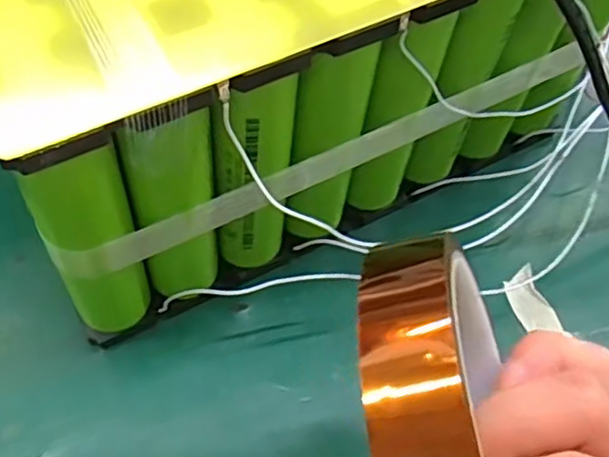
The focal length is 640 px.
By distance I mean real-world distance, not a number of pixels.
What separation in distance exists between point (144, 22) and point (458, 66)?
132mm

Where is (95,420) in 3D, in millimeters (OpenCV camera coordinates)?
(-89, 79, 275)

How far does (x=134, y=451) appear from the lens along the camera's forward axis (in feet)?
0.89

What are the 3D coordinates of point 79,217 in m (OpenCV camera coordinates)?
(-0.077, -0.004, 0.214)

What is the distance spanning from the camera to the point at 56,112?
0.573 feet

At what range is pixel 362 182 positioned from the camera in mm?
314

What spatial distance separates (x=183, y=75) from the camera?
0.607 ft

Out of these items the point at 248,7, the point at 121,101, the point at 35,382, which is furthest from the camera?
the point at 35,382

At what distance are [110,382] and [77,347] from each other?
23mm

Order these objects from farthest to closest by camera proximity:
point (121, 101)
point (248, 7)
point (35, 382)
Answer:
1. point (35, 382)
2. point (248, 7)
3. point (121, 101)

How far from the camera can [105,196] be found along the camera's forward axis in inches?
8.30

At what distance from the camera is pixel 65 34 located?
0.19 meters

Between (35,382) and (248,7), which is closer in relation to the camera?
(248,7)

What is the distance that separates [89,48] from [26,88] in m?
0.02

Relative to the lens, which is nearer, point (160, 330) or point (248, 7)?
point (248, 7)

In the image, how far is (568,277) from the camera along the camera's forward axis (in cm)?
32.3

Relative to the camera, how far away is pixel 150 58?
0.616ft

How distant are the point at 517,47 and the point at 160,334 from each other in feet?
0.66

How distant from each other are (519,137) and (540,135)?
0.01 meters

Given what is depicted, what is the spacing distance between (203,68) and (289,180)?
8.4 cm

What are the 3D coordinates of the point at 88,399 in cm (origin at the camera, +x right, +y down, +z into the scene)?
(-9.3, 7.2, 27.9)

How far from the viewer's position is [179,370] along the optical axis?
0.29 meters

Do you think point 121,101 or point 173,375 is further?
point 173,375
